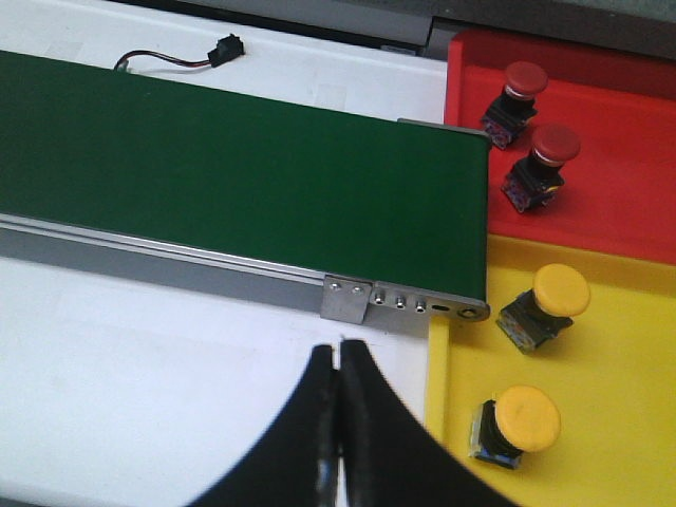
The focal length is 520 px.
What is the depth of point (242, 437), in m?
0.361
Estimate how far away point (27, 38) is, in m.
0.546
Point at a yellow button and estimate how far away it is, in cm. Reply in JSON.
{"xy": [560, 285], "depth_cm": 34.9}
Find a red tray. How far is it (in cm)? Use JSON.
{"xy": [614, 206], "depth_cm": 48.2}
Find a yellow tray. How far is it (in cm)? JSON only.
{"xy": [606, 372], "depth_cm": 40.0}
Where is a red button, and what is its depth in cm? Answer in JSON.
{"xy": [526, 78], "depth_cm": 45.2}
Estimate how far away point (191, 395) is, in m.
0.373
